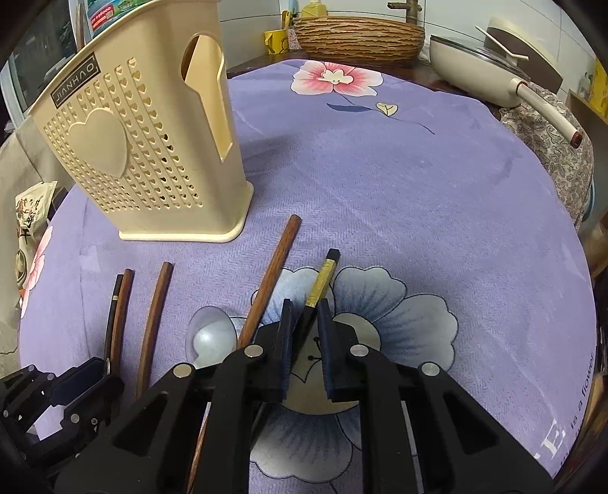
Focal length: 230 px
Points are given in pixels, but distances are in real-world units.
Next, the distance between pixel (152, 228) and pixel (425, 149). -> 26.4 cm
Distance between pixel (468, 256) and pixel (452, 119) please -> 22.6 cm
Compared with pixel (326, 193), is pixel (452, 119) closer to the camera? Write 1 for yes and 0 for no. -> 0
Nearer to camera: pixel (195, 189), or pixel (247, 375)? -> Pixel (247, 375)
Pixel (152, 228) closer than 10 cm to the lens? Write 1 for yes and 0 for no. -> 0
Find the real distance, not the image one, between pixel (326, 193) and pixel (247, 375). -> 14.3 cm
